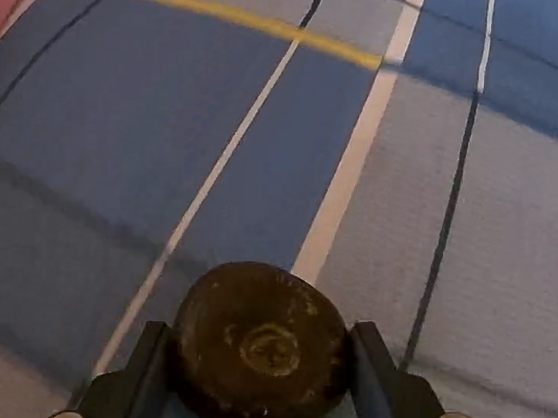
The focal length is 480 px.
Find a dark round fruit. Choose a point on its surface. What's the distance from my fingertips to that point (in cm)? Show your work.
Where the fingertips would meet: pixel (262, 337), depth ≈ 12.9 cm
Dark round fruit: pixel (262, 348), depth ≈ 10.1 cm
Ahead = object depth − fingertip depth = 10.1 − 12.9 = -2.8 cm
Right of the fingertips ≈ 0.0 cm
Down from the fingertips ≈ -0.5 cm
Straight-line distance = √(ahead² + right² + down²) = √((-2.8)² + 0.0² + (-0.5)²) = 2.8 cm
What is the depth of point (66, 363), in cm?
12.1
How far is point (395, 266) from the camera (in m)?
0.139
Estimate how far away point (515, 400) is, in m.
0.116
